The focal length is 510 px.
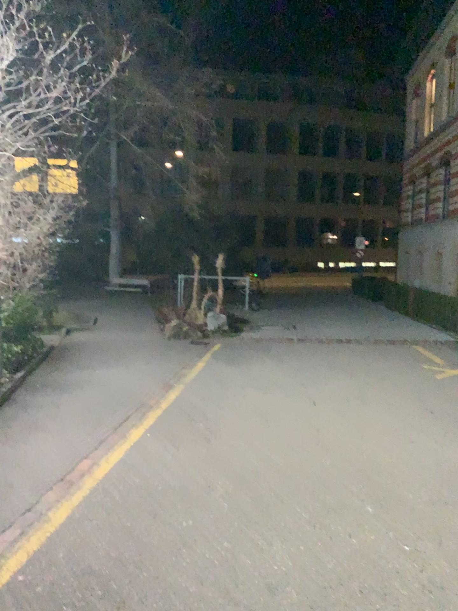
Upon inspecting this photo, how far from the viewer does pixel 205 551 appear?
2842mm

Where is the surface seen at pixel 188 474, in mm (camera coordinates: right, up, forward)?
(-304, -1350, 3896)

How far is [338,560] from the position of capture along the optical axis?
2736 mm

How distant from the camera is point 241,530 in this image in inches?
121

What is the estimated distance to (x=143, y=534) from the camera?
9.94ft

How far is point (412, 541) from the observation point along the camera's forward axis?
292 centimetres

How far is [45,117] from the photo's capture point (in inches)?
171

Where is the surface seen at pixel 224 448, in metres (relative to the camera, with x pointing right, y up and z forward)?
(-0.03, -1.31, 4.44)

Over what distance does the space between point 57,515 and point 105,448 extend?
3.80 ft

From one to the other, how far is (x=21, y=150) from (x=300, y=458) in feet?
11.8

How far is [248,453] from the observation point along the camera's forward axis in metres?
4.32

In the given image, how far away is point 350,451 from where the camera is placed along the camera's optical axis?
172 inches

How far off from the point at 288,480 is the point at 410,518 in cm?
91

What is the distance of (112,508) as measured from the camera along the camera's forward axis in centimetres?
336

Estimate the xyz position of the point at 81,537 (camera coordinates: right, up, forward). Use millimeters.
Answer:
(-870, -1411, 3010)
